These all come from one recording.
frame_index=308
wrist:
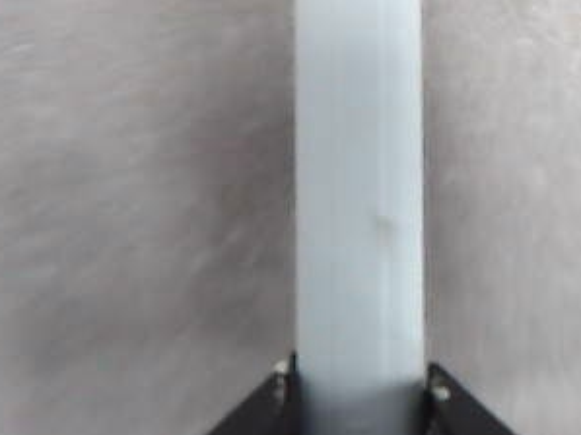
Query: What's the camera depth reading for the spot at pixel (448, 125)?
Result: about 30.6 centimetres
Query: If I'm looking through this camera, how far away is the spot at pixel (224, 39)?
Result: about 31.5 centimetres
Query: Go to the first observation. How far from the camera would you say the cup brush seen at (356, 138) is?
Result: about 11.5 centimetres
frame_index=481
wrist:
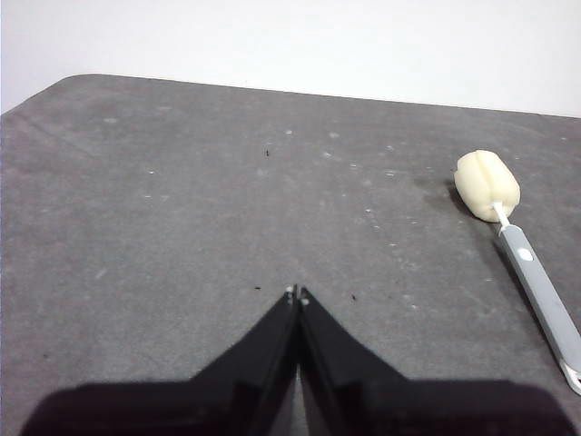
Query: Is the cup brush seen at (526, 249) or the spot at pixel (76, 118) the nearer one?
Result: the cup brush seen at (526, 249)
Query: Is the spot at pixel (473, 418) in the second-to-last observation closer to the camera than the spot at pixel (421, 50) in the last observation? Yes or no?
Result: yes
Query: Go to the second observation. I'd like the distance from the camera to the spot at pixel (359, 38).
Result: about 69.0 centimetres
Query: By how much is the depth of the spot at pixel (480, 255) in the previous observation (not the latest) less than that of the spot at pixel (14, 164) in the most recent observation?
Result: 13.1 centimetres
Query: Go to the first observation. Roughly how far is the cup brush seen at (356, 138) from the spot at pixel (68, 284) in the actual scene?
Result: about 19.3 centimetres
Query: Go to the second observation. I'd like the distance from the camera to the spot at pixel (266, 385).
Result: about 7.9 centimetres
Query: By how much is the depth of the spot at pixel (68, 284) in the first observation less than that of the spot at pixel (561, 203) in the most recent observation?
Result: 19.0 centimetres
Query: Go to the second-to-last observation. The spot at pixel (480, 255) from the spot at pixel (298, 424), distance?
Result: about 18.2 centimetres
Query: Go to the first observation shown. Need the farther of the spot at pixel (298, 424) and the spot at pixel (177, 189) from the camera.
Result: the spot at pixel (177, 189)
